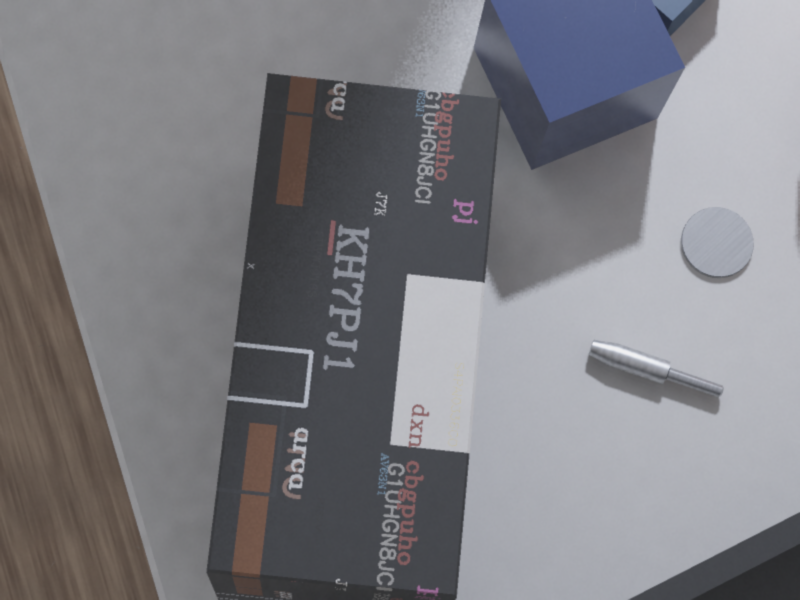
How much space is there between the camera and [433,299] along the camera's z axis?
506 mm

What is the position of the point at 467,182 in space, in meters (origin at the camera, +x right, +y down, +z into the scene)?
(0.018, -0.032, 0.514)

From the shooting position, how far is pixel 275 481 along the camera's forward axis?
19.35 inches

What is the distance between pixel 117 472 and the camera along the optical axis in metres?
1.493

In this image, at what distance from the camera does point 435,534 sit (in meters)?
0.490

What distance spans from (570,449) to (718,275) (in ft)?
0.237

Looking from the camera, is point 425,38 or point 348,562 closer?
point 348,562

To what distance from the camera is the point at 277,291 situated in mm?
504

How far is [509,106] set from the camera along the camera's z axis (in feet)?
1.944

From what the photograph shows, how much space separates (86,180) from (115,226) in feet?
0.057

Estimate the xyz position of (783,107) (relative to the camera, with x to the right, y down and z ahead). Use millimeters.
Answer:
(123, -62, 608)

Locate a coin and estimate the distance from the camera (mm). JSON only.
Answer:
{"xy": [717, 242], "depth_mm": 593}

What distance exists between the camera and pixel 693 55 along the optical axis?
2.003 feet

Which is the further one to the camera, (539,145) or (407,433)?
(539,145)

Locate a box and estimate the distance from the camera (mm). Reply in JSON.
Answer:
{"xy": [355, 345], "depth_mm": 501}

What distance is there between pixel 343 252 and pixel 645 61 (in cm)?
11.8

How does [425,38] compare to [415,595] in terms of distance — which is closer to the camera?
[415,595]

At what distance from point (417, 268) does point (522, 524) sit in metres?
0.103

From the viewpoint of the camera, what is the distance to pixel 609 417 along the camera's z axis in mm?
580
